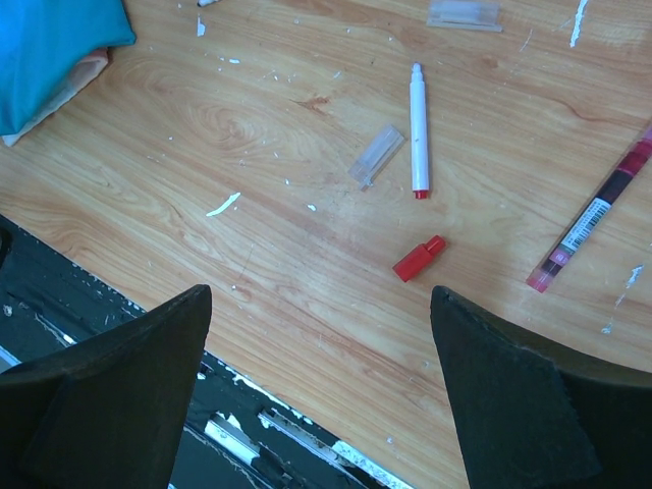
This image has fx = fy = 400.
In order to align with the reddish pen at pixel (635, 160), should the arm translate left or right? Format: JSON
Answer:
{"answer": "right"}
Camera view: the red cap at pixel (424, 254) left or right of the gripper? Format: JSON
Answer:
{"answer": "right"}
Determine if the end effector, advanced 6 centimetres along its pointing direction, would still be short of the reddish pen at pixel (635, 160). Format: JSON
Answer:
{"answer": true}
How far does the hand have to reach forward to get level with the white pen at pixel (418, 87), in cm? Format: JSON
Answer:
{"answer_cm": 15}
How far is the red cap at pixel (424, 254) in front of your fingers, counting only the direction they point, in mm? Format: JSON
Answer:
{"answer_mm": 67}
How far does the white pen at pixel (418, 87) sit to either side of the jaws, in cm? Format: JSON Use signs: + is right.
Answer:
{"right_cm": 6}
